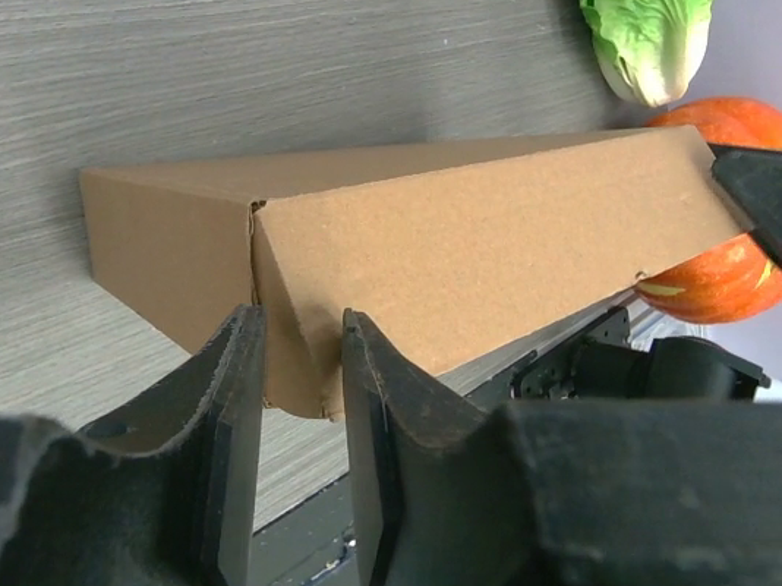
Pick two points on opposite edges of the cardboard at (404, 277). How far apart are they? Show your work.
Physical size ≈ 25.2 cm
Edges: (121, 299), (694, 256)
Apparent size = √((694 − 121)² + (299 − 256)²) = 575 px
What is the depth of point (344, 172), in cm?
20.9
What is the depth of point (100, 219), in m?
0.276
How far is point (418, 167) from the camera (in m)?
0.206
